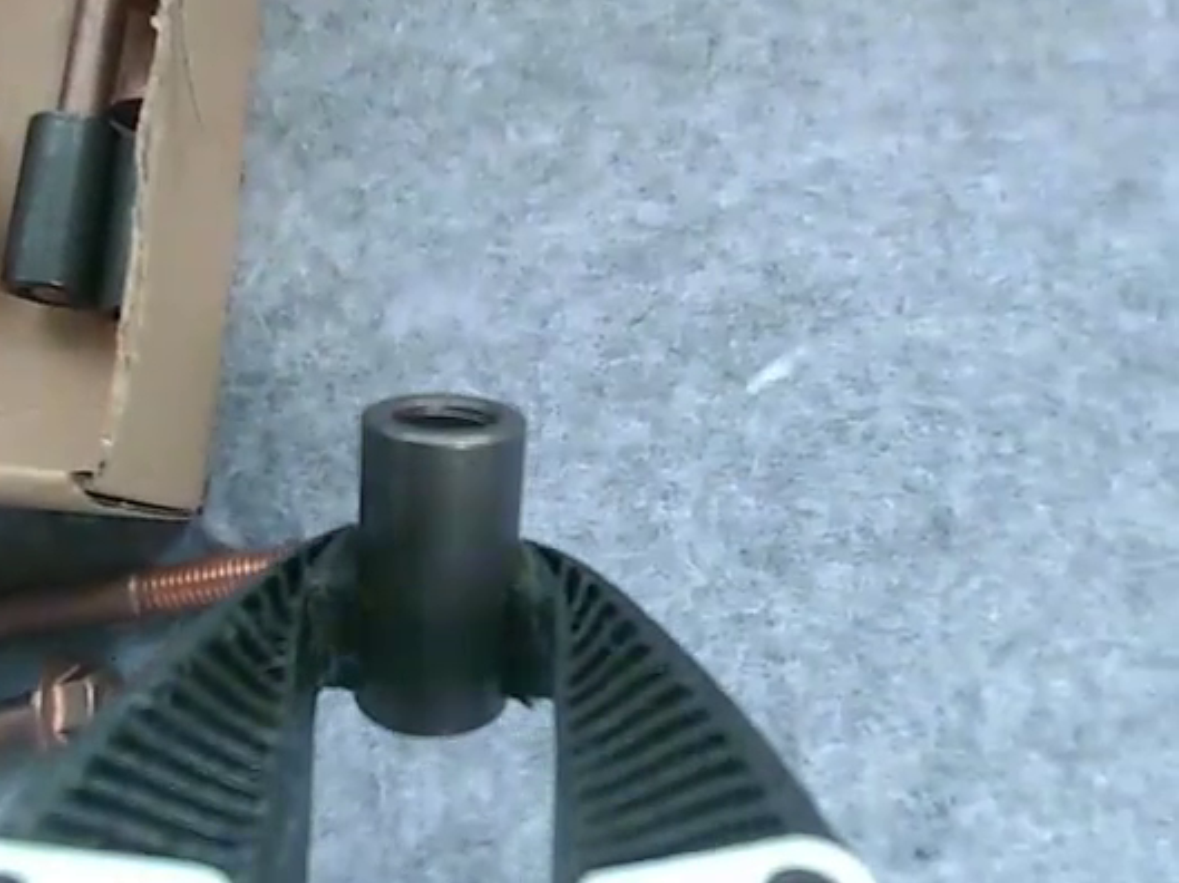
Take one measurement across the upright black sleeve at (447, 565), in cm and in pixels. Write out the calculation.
Real size ≈ 1.8 cm
Edges: (357, 563), (517, 567)
Size in pixels = √((517 − 357)² + (567 − 563)²) = 160 px
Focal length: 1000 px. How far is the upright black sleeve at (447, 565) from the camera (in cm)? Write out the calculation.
Distance from the camera = focal length × real size / size in pixels = 1000 × 1.8 / 160 = 11.2 cm
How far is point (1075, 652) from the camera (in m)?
0.18
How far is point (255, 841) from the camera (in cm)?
8.0
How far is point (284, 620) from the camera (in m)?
0.11
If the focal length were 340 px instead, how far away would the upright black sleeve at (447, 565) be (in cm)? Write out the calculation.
Distance from the camera = focal length × real size / size in pixels = 340 × 1.8 / 160 = 3.8 cm
